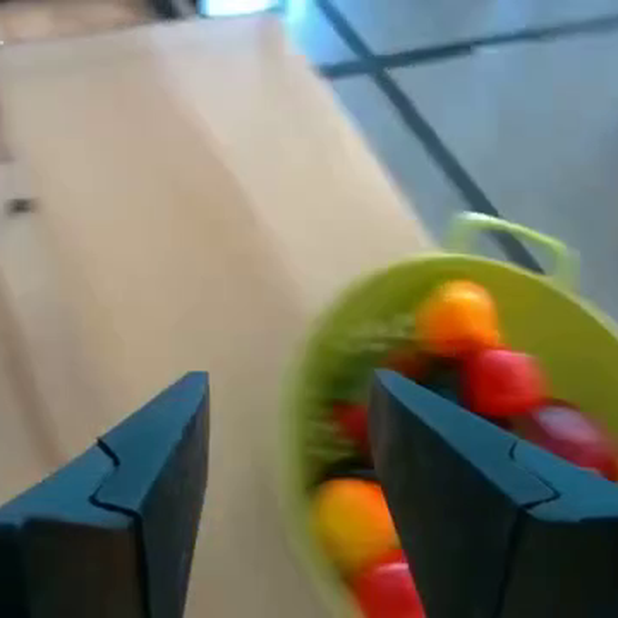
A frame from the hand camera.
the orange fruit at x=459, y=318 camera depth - 209 mm
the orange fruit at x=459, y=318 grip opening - 29 mm
